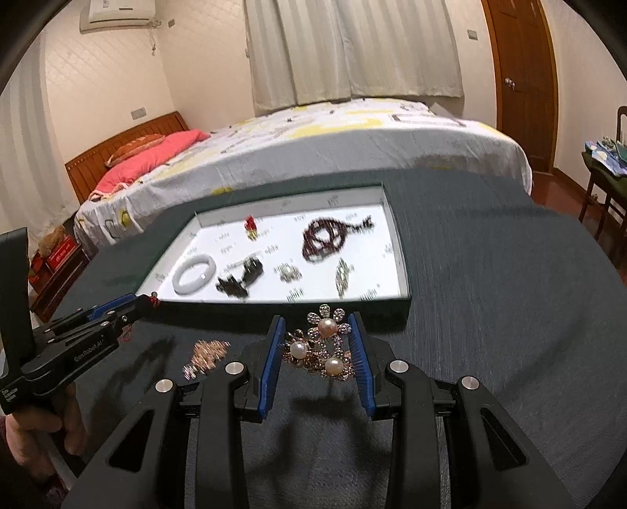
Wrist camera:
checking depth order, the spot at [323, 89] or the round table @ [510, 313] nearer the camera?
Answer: The round table @ [510, 313] is the nearer one.
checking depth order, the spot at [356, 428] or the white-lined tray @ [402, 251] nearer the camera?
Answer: The spot at [356, 428] is the nearer one.
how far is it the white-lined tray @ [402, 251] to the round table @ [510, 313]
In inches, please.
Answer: Around 4.9 inches.
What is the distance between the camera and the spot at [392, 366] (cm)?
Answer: Its depth is about 7.5 centimeters.
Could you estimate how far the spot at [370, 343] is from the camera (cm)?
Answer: It's 9.0 centimeters away.
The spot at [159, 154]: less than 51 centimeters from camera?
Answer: No.
